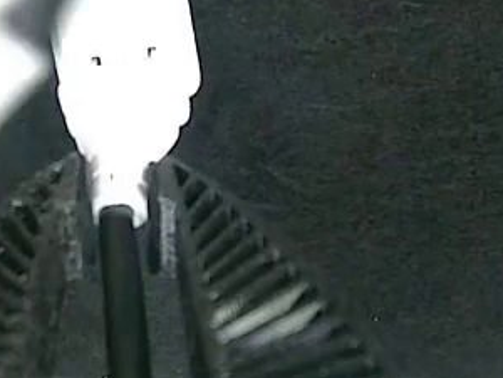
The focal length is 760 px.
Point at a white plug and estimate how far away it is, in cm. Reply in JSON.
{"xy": [126, 57], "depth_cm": 14.5}
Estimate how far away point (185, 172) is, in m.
0.128
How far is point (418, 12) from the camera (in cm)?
18.3
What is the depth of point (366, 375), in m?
0.085
